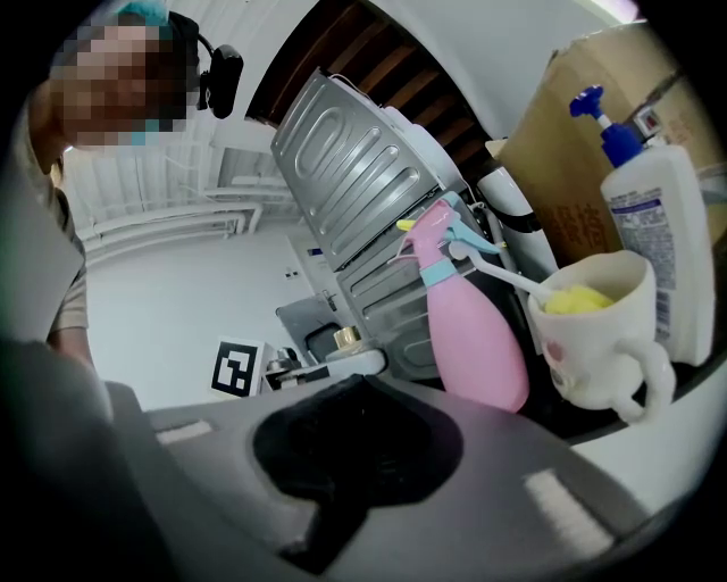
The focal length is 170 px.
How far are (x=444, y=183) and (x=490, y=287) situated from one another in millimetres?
290

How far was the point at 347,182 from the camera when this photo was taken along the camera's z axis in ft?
1.709

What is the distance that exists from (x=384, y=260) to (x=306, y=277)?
1966 mm

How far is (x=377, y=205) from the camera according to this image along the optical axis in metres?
0.484

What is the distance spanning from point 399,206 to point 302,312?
1709mm

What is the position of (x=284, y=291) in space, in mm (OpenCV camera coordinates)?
(-982, 21, 1990)

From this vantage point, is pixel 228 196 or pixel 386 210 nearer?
pixel 386 210

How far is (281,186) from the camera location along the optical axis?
173.4cm

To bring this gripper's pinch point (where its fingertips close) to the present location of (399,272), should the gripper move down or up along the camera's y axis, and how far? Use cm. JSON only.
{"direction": "up", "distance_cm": 10.6}

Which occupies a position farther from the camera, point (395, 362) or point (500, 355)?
point (395, 362)

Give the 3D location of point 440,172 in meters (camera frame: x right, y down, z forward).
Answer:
(0.202, -0.313, 0.380)

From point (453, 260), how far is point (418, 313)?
0.185 metres

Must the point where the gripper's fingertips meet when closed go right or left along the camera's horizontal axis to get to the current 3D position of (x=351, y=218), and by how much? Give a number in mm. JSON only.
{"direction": "left", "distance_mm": 36}

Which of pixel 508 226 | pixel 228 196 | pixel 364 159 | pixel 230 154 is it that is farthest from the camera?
pixel 228 196

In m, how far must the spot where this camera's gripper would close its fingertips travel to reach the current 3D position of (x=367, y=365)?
0.048

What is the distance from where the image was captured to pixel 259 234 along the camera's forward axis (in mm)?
2066

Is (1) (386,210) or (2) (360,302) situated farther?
(2) (360,302)

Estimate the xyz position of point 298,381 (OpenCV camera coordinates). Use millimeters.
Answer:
(-65, 90, 151)

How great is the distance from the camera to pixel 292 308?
1.820 meters

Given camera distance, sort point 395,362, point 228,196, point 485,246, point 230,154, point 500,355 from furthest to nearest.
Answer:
point 228,196
point 230,154
point 395,362
point 485,246
point 500,355

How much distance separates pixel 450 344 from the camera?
128 mm

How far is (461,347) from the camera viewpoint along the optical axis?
121mm

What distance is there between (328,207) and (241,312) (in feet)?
5.212

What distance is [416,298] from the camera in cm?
49.5

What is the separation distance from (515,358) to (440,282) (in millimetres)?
89

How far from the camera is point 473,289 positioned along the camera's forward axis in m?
0.129

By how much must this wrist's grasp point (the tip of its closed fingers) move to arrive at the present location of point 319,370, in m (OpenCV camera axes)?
(-0.035, 0.022, 0.043)
